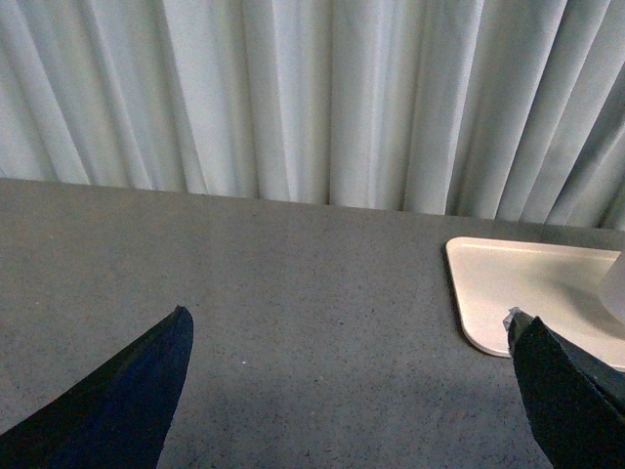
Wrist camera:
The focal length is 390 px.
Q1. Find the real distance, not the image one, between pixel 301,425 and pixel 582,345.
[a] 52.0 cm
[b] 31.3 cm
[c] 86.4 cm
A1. b

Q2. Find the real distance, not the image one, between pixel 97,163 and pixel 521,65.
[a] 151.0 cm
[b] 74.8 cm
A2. b

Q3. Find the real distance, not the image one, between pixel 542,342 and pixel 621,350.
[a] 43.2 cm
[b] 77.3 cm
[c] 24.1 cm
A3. a

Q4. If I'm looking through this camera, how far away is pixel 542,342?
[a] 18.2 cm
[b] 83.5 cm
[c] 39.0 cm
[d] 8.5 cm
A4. d

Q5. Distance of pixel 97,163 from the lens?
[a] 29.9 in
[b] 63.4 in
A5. a

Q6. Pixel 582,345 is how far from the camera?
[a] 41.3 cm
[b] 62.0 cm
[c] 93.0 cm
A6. a

